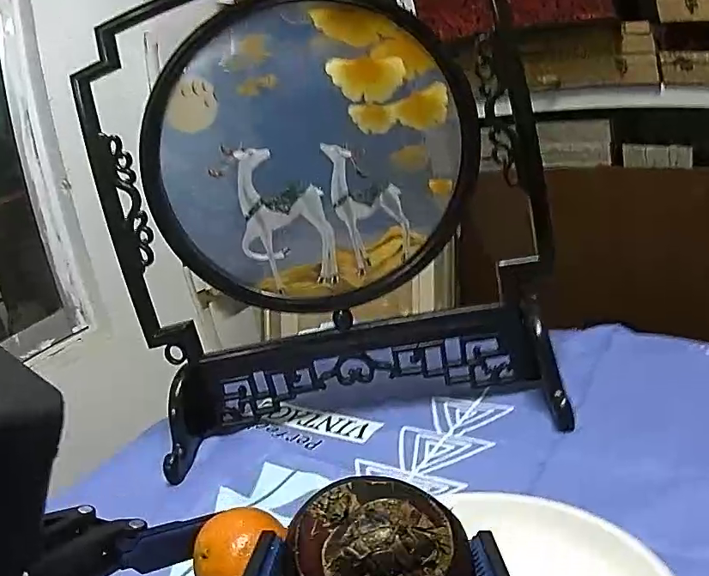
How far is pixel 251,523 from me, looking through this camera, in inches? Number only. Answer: 8
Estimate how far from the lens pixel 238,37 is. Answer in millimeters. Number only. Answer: 432
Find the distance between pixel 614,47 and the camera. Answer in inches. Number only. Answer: 36
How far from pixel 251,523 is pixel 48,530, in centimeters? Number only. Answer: 9
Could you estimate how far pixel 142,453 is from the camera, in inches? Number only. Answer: 21
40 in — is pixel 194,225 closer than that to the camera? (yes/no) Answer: yes
